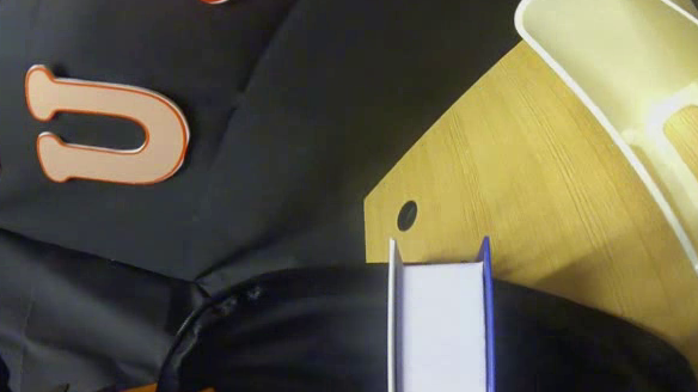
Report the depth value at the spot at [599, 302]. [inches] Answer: 10.8 in.
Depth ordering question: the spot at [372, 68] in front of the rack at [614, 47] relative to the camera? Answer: No.
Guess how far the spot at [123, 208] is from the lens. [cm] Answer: 68.8 cm.
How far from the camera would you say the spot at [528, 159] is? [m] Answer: 0.423 m.
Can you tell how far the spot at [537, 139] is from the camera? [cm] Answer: 42.0 cm.
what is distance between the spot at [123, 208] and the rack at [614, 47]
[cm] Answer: 81.7 cm.
